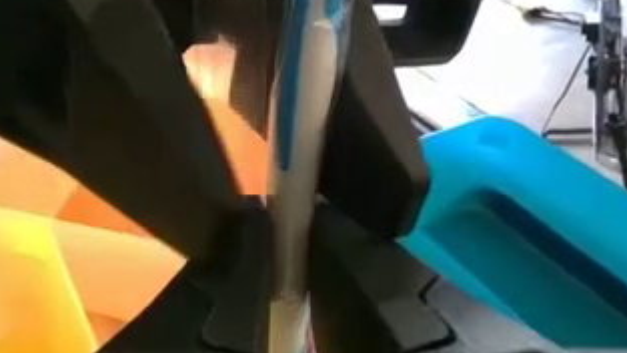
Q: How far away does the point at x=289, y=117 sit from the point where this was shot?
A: 0.094 m
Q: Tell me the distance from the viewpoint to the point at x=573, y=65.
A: 2.613 m
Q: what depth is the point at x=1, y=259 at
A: 0.296 m
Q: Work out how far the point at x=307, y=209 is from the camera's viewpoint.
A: 0.097 m
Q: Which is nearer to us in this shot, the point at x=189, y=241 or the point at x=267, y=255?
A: The point at x=267, y=255
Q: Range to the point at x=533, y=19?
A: 2.979 m
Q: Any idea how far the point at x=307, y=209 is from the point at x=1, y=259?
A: 0.249 m
